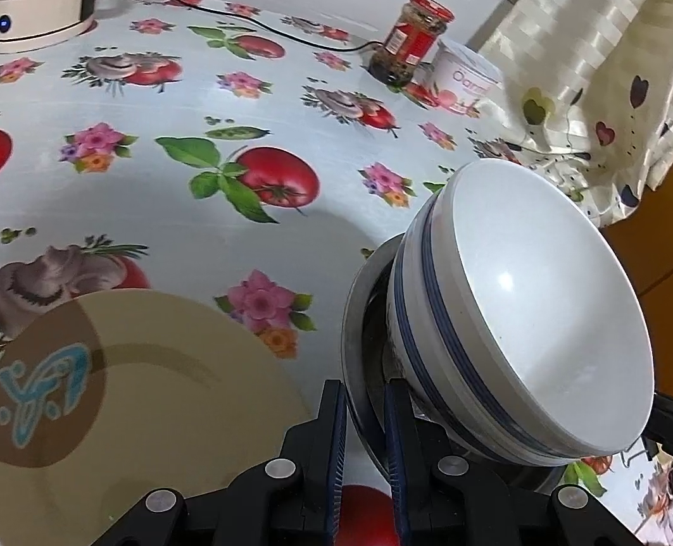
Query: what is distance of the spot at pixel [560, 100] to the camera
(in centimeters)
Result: 56.8 cm
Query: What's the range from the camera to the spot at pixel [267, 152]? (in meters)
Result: 0.301 m
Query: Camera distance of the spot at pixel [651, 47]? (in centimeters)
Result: 42.6 cm
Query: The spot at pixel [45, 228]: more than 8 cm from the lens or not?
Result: yes
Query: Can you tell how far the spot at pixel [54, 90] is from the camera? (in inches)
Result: 9.7 in
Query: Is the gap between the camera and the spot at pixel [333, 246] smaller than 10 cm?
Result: no
